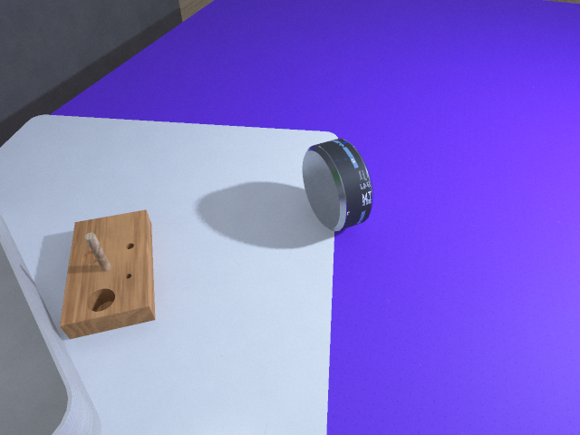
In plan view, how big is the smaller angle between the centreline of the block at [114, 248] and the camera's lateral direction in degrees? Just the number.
75
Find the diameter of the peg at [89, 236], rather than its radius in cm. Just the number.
0.8
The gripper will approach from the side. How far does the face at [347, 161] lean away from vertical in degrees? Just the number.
69
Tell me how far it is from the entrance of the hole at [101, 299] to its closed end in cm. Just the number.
1.8
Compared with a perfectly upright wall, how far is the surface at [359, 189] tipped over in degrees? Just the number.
32
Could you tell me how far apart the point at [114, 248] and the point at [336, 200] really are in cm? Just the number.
20.3
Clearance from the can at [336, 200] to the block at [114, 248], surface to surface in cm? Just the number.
15.9
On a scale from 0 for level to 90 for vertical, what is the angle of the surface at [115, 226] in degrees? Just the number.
0
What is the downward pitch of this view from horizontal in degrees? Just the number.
45
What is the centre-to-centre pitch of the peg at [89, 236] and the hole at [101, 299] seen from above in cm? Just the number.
3.2
